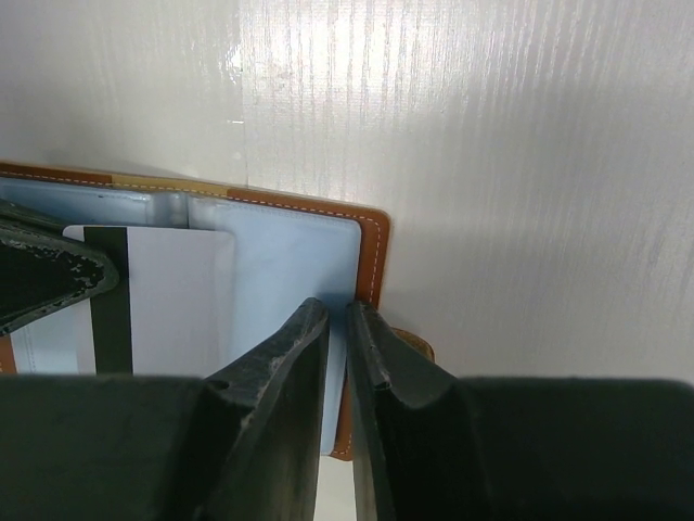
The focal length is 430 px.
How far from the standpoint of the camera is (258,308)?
15.9cm

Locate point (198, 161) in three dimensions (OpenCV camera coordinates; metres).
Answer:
(-0.052, -0.034, 0.152)

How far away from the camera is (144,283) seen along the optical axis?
15.5 cm

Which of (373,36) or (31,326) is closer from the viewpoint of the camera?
(373,36)

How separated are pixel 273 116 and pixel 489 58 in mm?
69

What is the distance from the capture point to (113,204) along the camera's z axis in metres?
0.15

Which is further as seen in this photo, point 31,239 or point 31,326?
point 31,326

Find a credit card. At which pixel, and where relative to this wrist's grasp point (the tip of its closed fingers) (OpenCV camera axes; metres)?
(168, 309), offset (-0.064, 0.001, 0.011)

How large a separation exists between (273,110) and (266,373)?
93mm

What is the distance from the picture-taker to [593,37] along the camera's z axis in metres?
0.11

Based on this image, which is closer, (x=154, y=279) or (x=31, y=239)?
(x=31, y=239)

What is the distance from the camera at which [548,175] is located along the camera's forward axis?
0.417 ft

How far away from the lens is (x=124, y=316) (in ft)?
0.52

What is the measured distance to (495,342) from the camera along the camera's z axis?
148 mm

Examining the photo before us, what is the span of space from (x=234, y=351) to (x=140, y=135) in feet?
0.29

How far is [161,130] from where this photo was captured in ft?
0.50

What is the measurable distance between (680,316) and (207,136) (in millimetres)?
165

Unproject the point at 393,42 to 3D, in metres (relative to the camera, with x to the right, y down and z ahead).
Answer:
(0.014, -0.064, 0.126)
